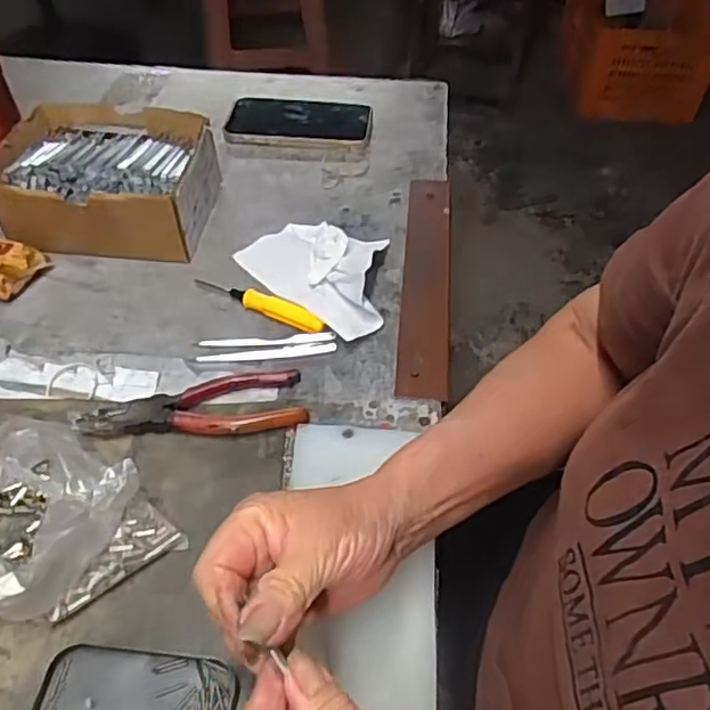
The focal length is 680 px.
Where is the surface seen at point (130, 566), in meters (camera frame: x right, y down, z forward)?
(-0.129, 0.122, 0.397)

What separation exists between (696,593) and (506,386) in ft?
0.538

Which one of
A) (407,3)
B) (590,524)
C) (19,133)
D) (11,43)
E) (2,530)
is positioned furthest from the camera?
(11,43)

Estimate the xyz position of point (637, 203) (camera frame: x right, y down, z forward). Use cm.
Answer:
(62.0, -33.2, 146.2)

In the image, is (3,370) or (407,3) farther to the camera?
(407,3)

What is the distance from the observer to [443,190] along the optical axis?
2.037ft

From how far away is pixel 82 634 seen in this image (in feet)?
1.266

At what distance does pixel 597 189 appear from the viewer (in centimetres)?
150.1

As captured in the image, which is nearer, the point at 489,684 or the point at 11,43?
the point at 489,684

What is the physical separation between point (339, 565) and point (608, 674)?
0.117 meters

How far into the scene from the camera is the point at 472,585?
0.487 m

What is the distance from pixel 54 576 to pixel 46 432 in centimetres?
9.0

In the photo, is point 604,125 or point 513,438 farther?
point 604,125

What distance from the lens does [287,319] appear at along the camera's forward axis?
0.528 m

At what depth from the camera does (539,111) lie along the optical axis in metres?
1.618

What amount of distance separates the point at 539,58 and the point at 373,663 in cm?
164.6

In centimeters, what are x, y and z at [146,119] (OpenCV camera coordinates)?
(-18.5, -21.0, 61.1)

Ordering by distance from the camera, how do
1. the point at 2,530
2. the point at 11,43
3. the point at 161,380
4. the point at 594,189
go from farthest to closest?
the point at 11,43
the point at 594,189
the point at 161,380
the point at 2,530

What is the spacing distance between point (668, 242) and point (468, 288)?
1.054m

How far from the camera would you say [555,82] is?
5.354ft

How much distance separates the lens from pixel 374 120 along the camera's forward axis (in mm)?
696

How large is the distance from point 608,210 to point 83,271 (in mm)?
1211

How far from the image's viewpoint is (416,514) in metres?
0.340
